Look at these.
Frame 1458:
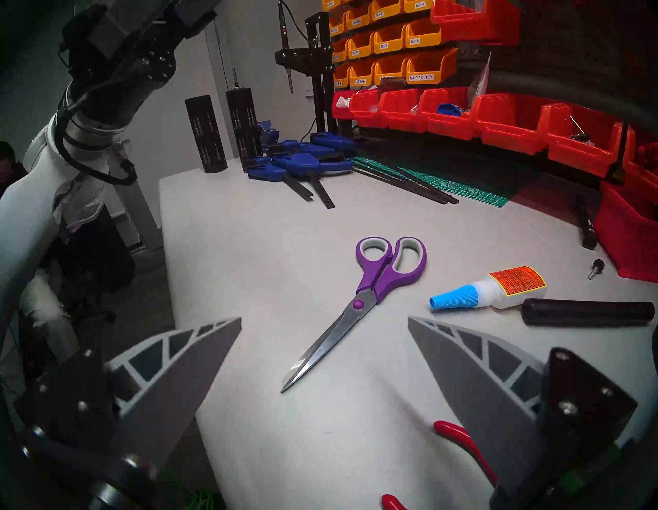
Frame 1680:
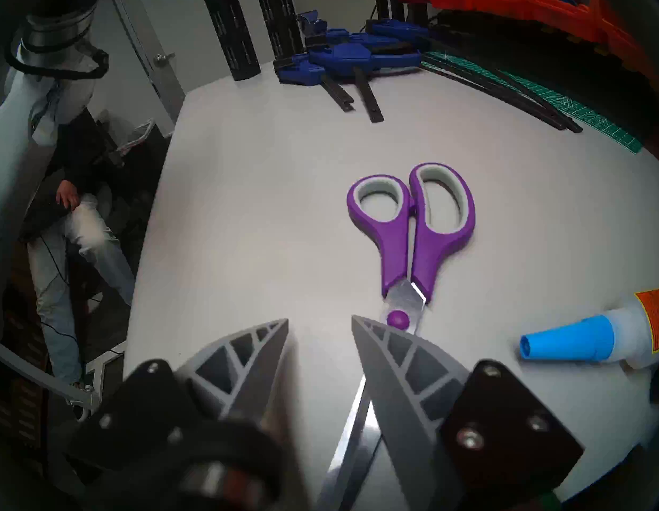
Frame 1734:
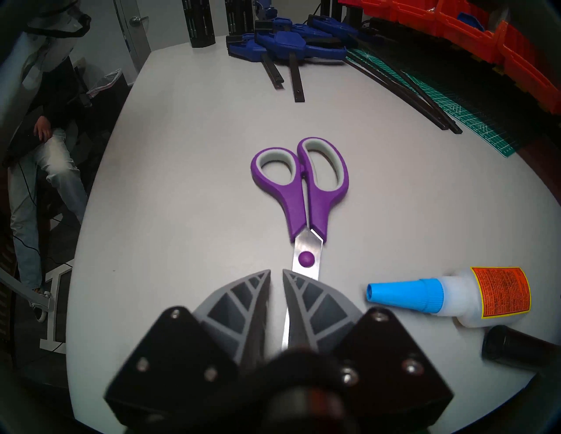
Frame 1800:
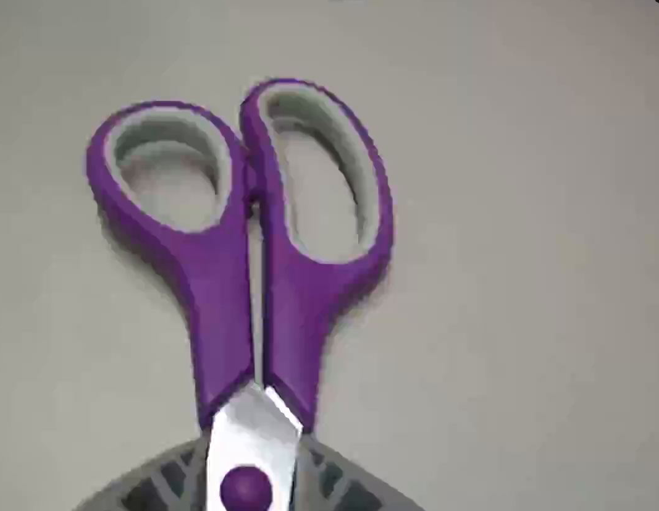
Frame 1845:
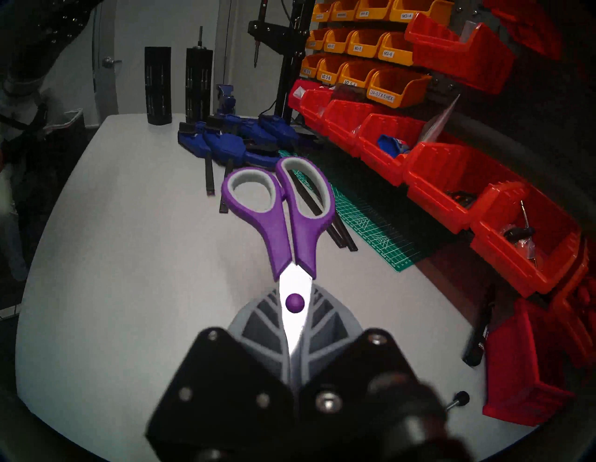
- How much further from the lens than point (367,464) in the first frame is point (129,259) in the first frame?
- about 168.5 centimeters
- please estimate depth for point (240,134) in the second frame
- about 31.3 centimeters
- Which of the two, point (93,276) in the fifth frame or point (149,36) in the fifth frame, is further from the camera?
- point (149,36) in the fifth frame
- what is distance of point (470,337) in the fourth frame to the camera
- about 14.1 centimeters
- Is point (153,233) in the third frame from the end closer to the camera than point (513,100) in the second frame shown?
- yes
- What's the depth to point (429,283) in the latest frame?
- about 29.6 centimeters
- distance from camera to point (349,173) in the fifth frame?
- about 53.2 centimeters
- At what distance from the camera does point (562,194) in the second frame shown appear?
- about 15.1 centimeters
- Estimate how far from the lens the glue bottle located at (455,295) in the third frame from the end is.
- about 9.4 centimeters
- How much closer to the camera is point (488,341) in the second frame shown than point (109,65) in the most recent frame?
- 130.0 centimeters
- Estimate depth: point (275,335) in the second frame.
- about 9.9 centimeters
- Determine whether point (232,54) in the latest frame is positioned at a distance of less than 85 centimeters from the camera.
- no
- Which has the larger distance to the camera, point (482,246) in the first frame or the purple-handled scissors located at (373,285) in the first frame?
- point (482,246) in the first frame
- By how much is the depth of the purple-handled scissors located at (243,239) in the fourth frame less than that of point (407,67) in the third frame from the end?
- 21.2 centimeters
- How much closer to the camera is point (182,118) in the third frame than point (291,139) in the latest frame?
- 27.9 centimeters
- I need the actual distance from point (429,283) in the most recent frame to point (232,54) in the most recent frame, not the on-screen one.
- about 229.7 centimeters
